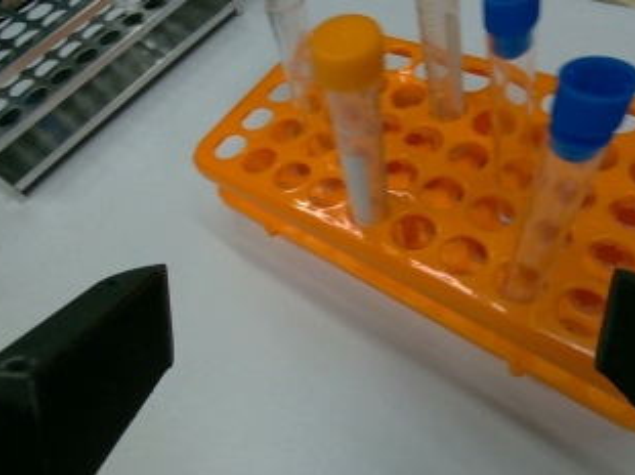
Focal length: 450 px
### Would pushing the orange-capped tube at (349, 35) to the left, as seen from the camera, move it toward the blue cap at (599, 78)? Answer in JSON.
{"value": "no"}

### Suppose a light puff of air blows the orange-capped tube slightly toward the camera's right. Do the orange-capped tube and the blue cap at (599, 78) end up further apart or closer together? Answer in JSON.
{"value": "closer together"}

